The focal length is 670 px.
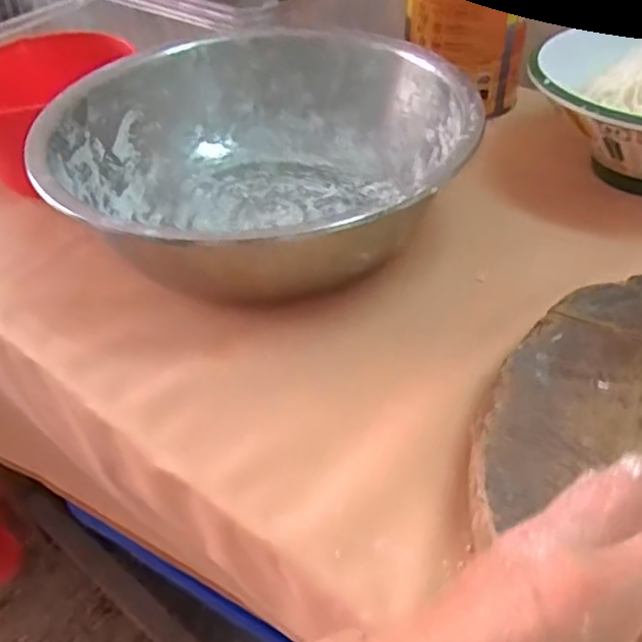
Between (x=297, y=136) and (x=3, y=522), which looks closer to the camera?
(x=297, y=136)

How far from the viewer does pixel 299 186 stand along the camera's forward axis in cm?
63.8

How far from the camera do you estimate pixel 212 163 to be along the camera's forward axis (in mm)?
669

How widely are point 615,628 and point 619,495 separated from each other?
1.73 inches

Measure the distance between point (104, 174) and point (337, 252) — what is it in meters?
0.266

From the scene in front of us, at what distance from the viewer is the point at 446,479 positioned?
0.386 m

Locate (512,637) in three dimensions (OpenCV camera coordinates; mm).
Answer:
(54, 90, 192)

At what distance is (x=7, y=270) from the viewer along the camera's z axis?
566mm

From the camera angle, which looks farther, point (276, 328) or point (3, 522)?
point (3, 522)

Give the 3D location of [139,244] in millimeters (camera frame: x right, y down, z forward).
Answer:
(-129, -55, 480)

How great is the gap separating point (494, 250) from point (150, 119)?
34.7 cm

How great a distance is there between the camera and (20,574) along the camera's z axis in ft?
3.830

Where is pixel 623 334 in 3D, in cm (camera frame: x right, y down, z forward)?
(18.5, 0.8, 41.3)

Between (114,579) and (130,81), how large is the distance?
0.818m

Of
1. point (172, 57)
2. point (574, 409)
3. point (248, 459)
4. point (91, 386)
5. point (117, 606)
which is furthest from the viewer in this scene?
point (117, 606)

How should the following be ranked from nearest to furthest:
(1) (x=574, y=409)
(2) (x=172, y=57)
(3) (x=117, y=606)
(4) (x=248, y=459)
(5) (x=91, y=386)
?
1. (1) (x=574, y=409)
2. (4) (x=248, y=459)
3. (5) (x=91, y=386)
4. (2) (x=172, y=57)
5. (3) (x=117, y=606)

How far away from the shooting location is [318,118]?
0.672 meters

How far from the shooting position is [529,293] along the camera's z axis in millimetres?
498

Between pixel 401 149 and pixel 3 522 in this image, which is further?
pixel 3 522

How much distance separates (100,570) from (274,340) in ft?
2.569

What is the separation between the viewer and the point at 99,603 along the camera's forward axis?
3.574 feet

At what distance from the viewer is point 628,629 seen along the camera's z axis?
186mm

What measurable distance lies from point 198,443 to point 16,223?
0.319 meters
